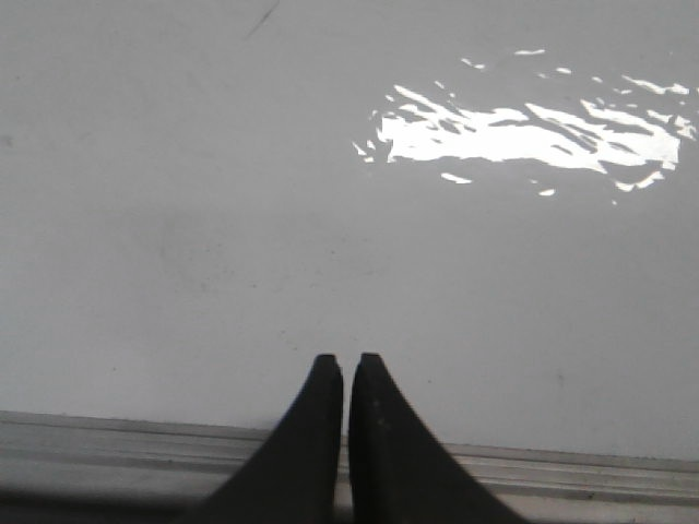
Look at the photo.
<question>Guess how far the whiteboard near <218, 218> is from the lens. (in cm)</question>
<answer>17.6 cm</answer>
<question>How far from the whiteboard near <218, 218> is point <73, 79> in cm?</question>
<answer>7.2 cm</answer>
<question>Distance between point <463, 157> and point <655, 467> please
(in cm)</question>
<answer>10.9 cm</answer>
